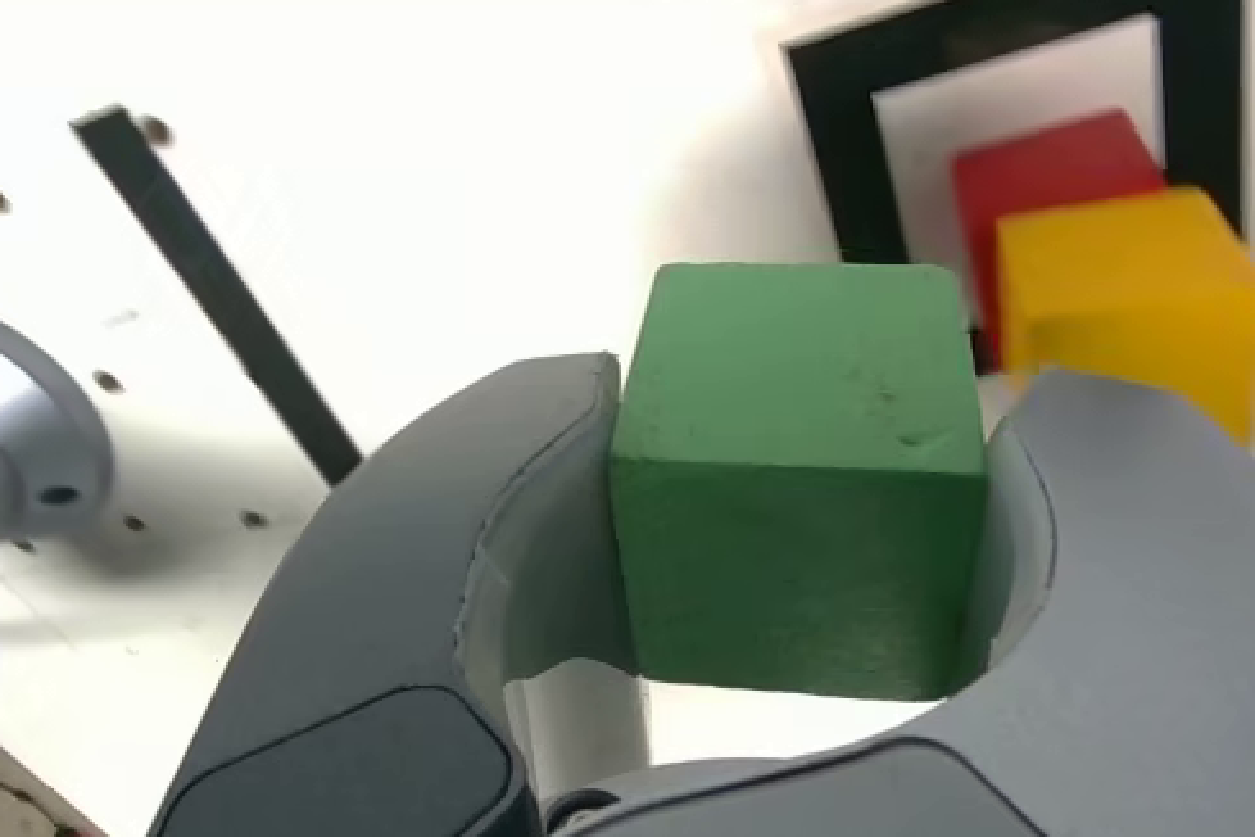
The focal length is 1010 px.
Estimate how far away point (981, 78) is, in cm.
23.3
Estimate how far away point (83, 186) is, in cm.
28.8
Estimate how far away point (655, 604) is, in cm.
11.5
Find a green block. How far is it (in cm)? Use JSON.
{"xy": [796, 486], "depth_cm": 10.2}
